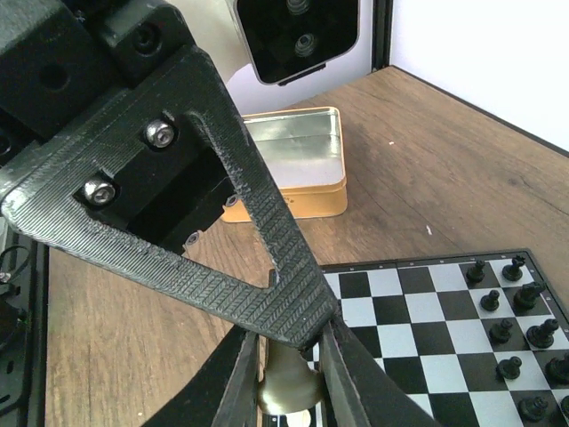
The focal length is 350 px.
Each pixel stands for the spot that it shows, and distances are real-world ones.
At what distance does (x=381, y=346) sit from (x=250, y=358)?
28.1cm

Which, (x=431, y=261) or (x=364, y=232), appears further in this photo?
(x=364, y=232)

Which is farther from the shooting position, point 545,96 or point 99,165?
point 545,96

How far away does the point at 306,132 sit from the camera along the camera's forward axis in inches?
22.90

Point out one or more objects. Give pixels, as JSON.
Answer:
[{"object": "metal tin", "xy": [293, 200]}]

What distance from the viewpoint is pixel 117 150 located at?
8.8 centimetres

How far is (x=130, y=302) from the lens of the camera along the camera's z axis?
1.376ft

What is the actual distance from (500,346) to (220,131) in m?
0.330

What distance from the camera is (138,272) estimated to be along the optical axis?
0.084 m

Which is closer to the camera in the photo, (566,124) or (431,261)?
(431,261)

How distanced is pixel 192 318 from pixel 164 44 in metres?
0.351

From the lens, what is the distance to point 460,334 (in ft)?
1.044

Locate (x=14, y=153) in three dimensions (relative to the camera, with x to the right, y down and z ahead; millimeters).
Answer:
(-68, -15, 88)

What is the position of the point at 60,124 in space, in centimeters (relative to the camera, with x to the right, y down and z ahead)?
(-5.6, -2.2, 8.7)

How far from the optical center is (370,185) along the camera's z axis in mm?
494

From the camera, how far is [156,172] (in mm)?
96

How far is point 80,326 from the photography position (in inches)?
16.02
